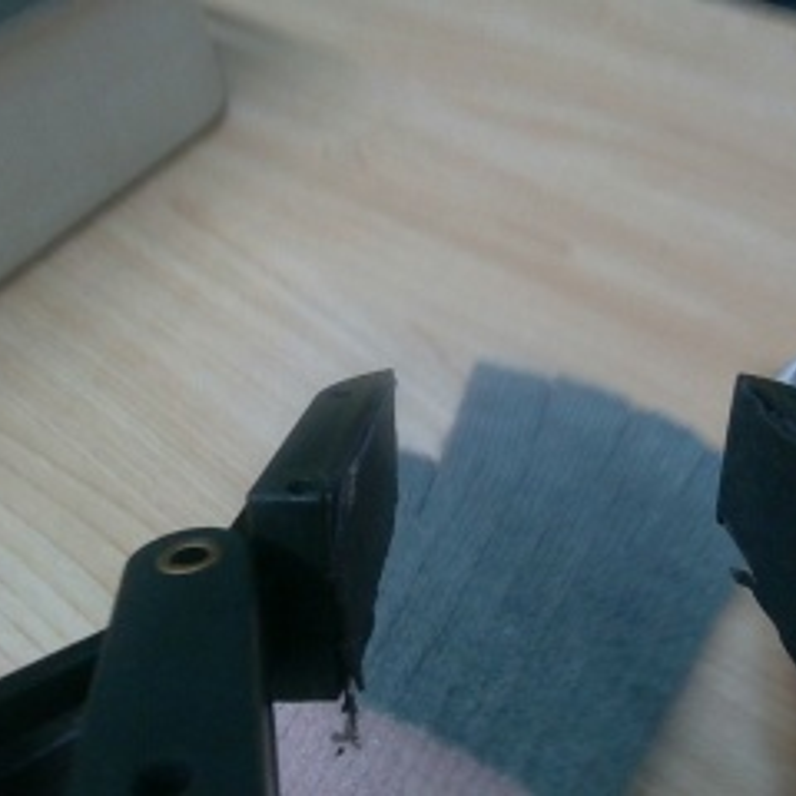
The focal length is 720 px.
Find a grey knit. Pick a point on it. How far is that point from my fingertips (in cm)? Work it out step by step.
Where the fingertips would meet: pixel (546, 439), depth ≈ 11.2 cm
Grey knit: pixel (568, 548), depth ≈ 18.3 cm
Forward = object depth − fingertip depth = 18.3 − 11.2 = 7.1 cm
Right of the fingertips ≈ 1.1 cm
Down from the fingertips ≈ 3.2 cm
Total distance = √(forward² + right² + down²) = √(7.1² + 1.1² + 3.2²) = 7.9 cm
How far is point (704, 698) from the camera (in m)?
0.172
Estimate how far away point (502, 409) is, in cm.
21.1
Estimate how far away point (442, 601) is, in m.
0.175
